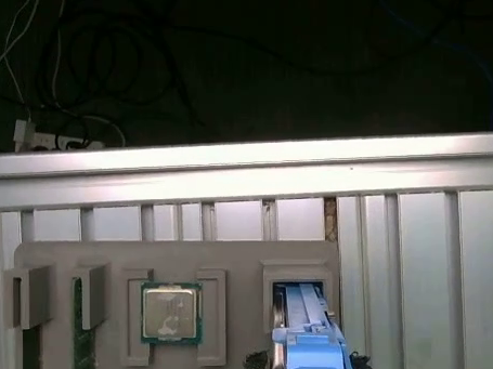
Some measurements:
<question>2 cm: is the processor chip near x=170, y=312 wider than that?
Options: Yes | No</question>
<answer>Yes</answer>
